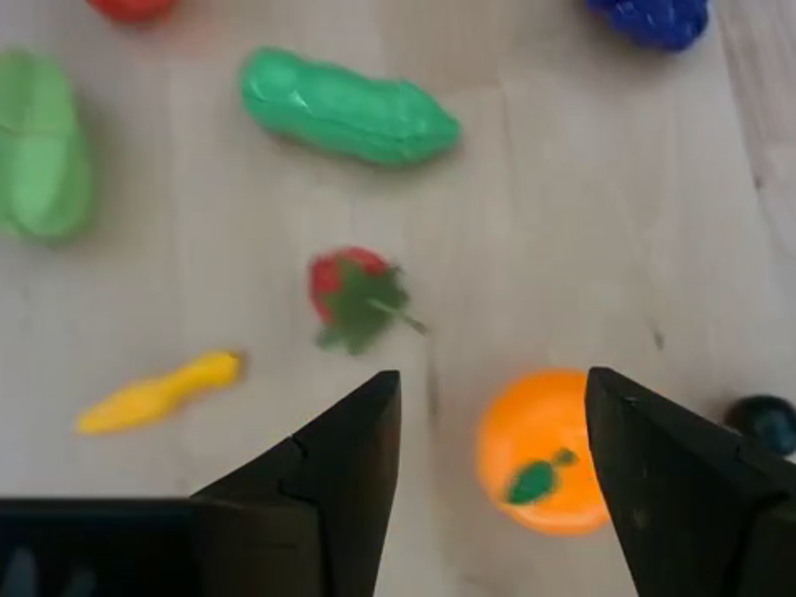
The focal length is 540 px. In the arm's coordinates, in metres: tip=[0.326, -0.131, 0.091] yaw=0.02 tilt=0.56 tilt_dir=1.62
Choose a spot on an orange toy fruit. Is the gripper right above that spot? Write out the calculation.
Orange toy fruit: at (536, 463)
Spot straight below the gripper: (466, 406)
Offset right in the picture ≈ 0.019 m
Offset up in the picture ≈ -0.017 m
Picture right, in the arm's axes = (cos(yaw), sin(yaw)) = (cos(0.02), sin(0.02)) = (1.000, 0.020)
Picture up, in the arm's axes = (-sin(yaw), cos(yaw)) = (-0.020, 1.000)
Move = offset right × picture right + offset up × picture up = 0.019 × (1.000, 0.020) + (-0.017) × (-0.020, 1.000) = (0.019, -0.017) m
Target = tip + move = (0.326, -0.131) + (0.019, -0.017) = (0.345, -0.148) m
Distance to move = √(0.019² + (-0.017)²) = 0.025 m
Lined up (within 0.02 m)? 0.025 ≥ 0.02, so no
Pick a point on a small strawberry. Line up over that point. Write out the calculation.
Small strawberry: at (359, 297)
Spot straight below the gripper: (466, 406)
Offset right in the picture ≈ -0.037 m
Offset up in the picture ≈ 0.037 m
Picture right, in the arm's axes = (cos(yaw), sin(yaw)) = (cos(0.02), sin(0.02)) = (1.000, 0.020)
Picture up, in the arm's axes = (-sin(yaw), cos(yaw)) = (-0.020, 1.000)
Move = offset right × picture right + offset up × picture up = -0.037 × (1.000, 0.020) + 0.037 × (-0.020, 1.000) = (-0.038, 0.036) m
Target = tip + move = (0.326, -0.131) + (-0.038, 0.036) = (0.288, -0.095) m
Distance to move = √((-0.038)² + 0.036²) = 0.052 m
Lined up before the move (within 0.02 m)? 0.052 ≥ 0.02, so no
